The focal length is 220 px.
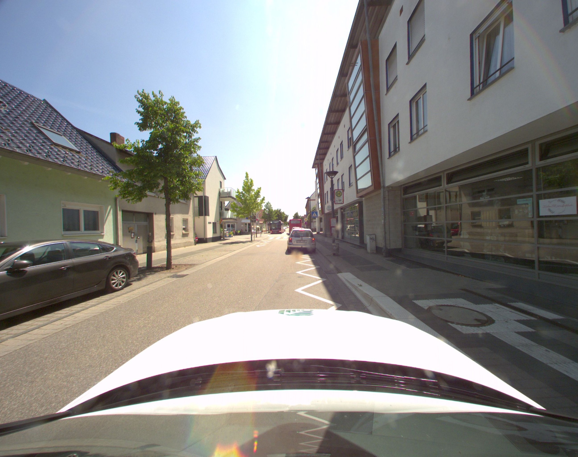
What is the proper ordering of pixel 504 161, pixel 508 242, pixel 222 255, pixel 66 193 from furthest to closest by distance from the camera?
pixel 222 255 > pixel 66 193 > pixel 504 161 > pixel 508 242

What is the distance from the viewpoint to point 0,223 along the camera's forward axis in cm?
718

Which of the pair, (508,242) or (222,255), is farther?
(222,255)

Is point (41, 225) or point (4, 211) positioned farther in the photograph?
point (41, 225)

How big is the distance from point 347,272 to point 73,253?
24.7ft

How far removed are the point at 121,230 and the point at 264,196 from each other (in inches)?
632

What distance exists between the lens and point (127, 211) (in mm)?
13105

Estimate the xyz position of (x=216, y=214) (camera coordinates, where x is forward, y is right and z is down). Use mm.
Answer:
(28110, -9933, -1577)

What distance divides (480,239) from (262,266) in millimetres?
6915

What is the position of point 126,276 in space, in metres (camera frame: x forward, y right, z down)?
(5.96, -4.61, 1.34)

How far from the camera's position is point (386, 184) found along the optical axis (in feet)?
32.0

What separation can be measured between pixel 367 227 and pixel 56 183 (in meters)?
14.5

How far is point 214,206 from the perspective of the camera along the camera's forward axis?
27571mm

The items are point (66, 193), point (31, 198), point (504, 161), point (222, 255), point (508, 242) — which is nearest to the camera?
point (508, 242)

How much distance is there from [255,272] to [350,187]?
11.2 meters

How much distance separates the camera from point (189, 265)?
380 inches

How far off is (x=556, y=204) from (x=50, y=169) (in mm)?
14884

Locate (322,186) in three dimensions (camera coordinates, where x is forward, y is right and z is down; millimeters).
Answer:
(30019, 4101, -5577)

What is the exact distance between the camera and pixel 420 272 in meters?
6.30

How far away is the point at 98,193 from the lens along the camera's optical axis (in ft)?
35.1

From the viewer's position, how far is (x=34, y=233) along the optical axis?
799 cm

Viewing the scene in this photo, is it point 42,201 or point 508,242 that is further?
point 42,201

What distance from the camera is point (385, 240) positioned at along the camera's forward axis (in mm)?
9651
